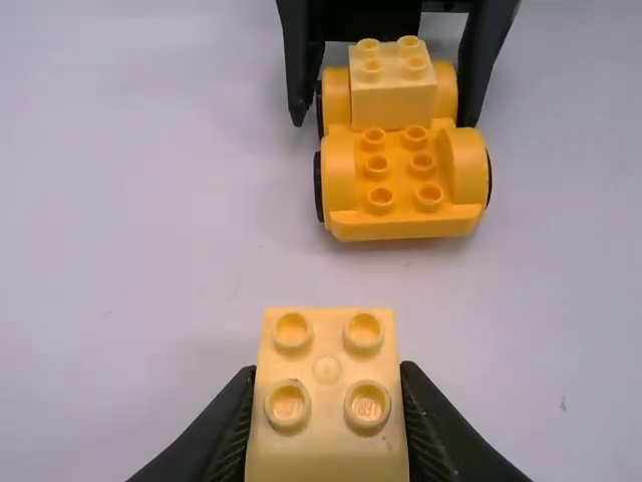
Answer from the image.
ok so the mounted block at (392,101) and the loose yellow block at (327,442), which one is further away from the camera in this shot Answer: The mounted block is further away.
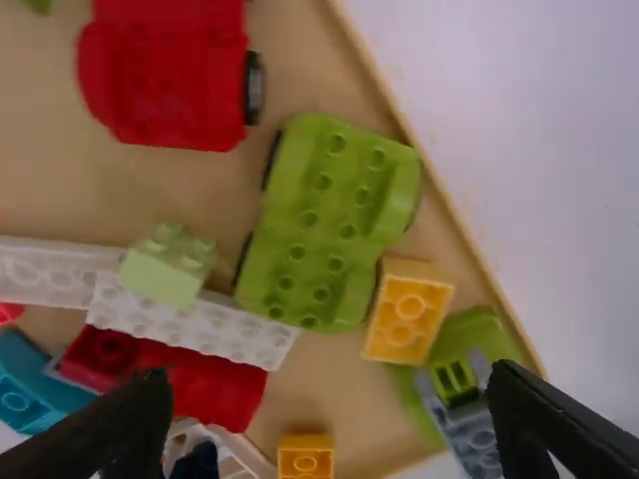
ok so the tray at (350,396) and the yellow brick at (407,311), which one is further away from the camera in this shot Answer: The tray is further away.
